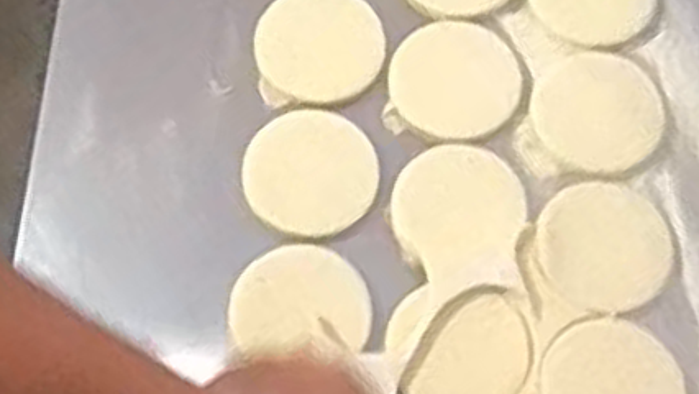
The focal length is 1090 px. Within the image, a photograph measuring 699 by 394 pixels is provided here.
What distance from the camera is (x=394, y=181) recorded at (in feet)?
2.64

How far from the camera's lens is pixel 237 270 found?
77.4cm

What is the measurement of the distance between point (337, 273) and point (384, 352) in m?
0.06

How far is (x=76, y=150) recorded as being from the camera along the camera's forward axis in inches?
31.25

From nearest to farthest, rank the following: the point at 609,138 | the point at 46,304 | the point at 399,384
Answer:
the point at 46,304, the point at 399,384, the point at 609,138

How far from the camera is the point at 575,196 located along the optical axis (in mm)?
809

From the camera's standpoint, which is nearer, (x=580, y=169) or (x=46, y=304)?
(x=46, y=304)

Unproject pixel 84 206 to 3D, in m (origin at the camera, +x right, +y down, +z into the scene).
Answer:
(-0.193, 0.007, 0.784)

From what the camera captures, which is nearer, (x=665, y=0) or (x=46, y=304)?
(x=46, y=304)

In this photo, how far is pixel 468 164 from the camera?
32.19 inches

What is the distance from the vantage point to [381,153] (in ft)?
2.67

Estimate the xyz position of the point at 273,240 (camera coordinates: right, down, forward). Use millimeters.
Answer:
(-55, 31, 780)

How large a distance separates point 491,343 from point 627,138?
19.4 cm

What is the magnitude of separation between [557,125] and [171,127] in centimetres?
28.9

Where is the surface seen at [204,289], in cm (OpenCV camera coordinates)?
(-10.2, 6.5, 76.9)

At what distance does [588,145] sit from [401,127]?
5.50 inches

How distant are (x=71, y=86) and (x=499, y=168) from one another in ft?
1.06

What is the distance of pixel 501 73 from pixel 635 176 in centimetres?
12.5

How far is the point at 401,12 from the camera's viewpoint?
85.2 centimetres

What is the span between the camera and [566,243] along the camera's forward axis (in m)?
0.79

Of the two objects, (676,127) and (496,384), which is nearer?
(496,384)

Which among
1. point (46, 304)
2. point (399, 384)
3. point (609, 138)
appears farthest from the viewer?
point (609, 138)

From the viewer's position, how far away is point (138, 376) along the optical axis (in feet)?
1.67
